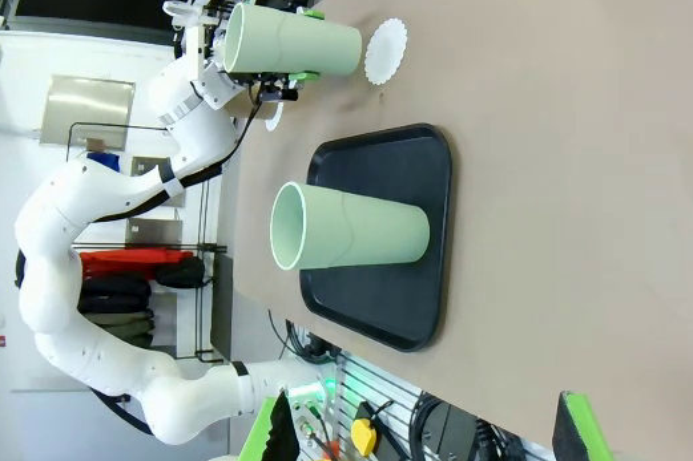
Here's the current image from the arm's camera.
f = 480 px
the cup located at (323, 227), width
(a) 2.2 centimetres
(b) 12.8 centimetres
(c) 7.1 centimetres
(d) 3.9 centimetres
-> c
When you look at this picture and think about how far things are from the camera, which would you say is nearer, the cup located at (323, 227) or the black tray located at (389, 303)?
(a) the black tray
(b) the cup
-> b
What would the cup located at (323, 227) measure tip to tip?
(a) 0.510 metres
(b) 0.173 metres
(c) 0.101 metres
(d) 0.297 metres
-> b
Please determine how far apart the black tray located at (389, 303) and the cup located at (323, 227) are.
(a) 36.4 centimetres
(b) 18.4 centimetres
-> b
